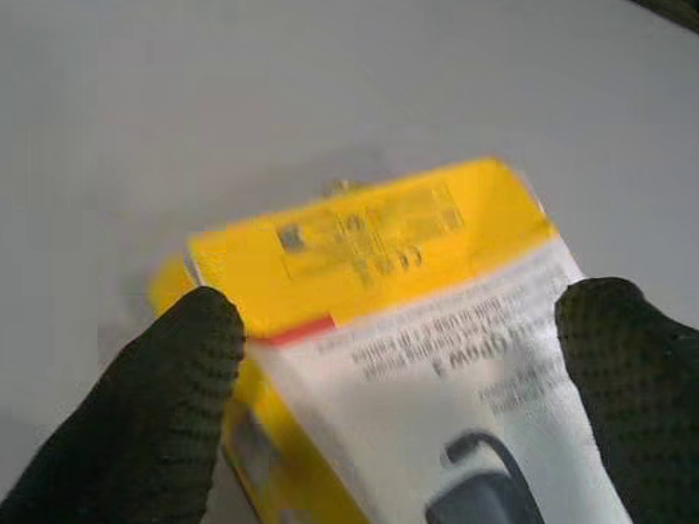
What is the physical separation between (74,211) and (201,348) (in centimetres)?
11.9

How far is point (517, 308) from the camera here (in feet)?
0.53

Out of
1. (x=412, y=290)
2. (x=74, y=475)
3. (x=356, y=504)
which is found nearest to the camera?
(x=74, y=475)

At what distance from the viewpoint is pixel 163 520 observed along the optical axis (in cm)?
6.5

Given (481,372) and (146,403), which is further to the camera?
(481,372)

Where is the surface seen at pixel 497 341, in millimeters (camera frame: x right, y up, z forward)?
(42, -23, 153)

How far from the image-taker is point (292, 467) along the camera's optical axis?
12.4cm

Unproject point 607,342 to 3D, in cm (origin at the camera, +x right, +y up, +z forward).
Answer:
(4.0, -1.3, 8.3)

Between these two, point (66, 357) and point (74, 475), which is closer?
point (74, 475)

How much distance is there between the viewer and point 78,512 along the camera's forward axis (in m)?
0.06

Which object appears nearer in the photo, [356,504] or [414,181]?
[356,504]

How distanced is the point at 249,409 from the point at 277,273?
38 millimetres

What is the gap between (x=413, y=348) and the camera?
0.479ft

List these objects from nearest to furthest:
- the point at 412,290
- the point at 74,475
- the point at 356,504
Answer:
the point at 74,475 → the point at 356,504 → the point at 412,290

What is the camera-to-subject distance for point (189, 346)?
7.7 centimetres

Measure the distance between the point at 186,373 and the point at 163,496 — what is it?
1.6 cm

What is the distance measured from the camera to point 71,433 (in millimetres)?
62

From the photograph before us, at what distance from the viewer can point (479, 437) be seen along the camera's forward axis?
137mm

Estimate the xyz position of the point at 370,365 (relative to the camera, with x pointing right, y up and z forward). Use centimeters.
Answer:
(0.6, -2.7, 14.1)

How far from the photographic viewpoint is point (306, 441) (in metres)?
0.12

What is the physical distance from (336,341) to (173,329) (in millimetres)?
67

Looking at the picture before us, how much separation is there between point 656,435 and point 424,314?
85 millimetres

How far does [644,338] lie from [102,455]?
7.0 cm
